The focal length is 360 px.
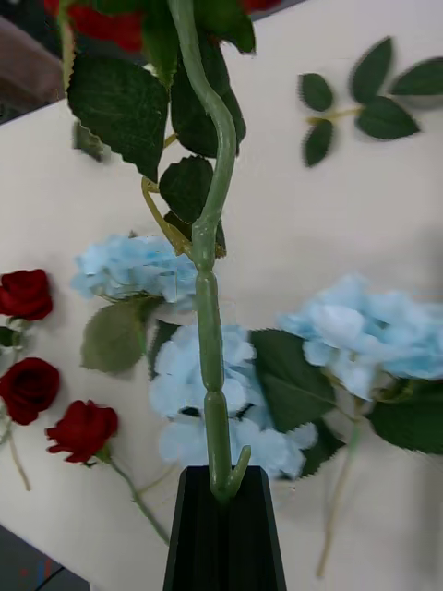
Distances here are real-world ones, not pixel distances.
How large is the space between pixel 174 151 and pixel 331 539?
0.46 metres

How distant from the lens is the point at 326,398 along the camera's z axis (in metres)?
0.29

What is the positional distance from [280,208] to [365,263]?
0.342ft

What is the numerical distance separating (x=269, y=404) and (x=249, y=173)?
0.802 feet

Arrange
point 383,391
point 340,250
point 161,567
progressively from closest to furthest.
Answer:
point 383,391 < point 340,250 < point 161,567

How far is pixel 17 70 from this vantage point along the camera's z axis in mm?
1474

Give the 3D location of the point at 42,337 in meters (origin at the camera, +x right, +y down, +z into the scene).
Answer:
(-0.282, 0.066, 0.586)

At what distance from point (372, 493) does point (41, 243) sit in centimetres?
57.3

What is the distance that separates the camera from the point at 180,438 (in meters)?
0.31

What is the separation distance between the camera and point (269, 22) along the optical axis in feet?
1.28

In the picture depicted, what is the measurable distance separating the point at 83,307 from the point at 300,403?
14.30 inches

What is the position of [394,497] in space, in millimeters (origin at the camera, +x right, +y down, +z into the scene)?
(157, 178, 318)

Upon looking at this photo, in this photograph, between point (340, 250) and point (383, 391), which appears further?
point (340, 250)

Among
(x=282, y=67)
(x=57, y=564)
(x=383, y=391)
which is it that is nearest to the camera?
(x=383, y=391)

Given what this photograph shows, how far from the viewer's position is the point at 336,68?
350 mm

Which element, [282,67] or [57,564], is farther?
[57,564]

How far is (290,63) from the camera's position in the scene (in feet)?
1.24

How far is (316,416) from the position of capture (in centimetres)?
29.4

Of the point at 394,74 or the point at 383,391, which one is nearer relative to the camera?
the point at 383,391

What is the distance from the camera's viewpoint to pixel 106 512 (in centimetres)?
50.1

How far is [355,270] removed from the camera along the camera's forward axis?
0.34m

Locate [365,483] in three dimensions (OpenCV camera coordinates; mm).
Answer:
(136, 172, 331)

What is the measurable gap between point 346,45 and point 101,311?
0.41 metres
